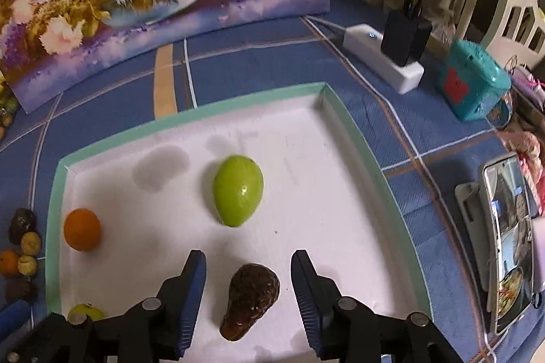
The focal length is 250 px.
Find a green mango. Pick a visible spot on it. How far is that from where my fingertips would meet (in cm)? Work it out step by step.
Where the fingertips would meet: pixel (248, 261), depth ≈ 12.9 cm
Green mango: pixel (238, 190), depth ≈ 17.3 cm
Ahead = object depth − fingertip depth = 17.3 − 12.9 = 4.4 cm
Right of the fingertips ≈ -0.6 cm
Down from the fingertips ≈ -3.8 cm
Straight-line distance = √(ahead² + right² + down²) = √(4.4² + (-0.6)² + (-3.8)²) = 5.8 cm
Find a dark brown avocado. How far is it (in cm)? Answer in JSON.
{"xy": [251, 295], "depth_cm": 14.5}
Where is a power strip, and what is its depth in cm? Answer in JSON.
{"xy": [380, 57], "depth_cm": 24.2}
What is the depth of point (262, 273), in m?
0.153
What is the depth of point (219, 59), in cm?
28.8
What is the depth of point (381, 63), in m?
0.246
